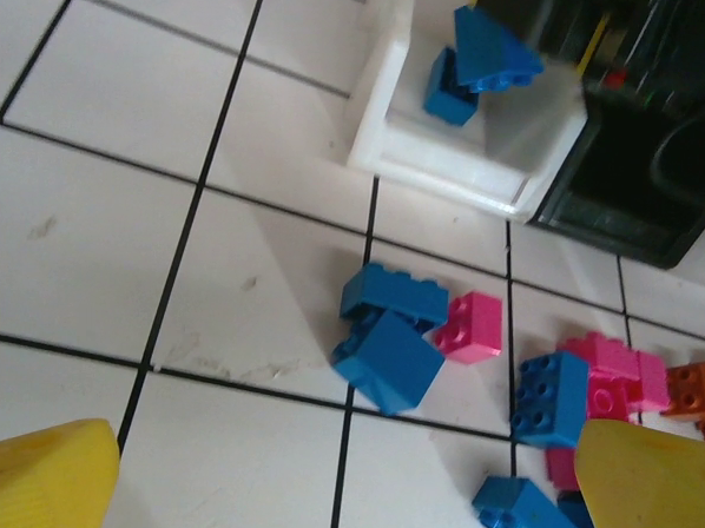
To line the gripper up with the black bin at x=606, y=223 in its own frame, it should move 0.17 meters right and 0.03 meters down.
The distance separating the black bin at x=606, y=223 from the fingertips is 0.27 meters.
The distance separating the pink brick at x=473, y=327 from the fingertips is 0.16 meters.
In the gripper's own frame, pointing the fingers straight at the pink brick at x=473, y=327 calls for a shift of 0.07 meters right and 0.06 meters down.
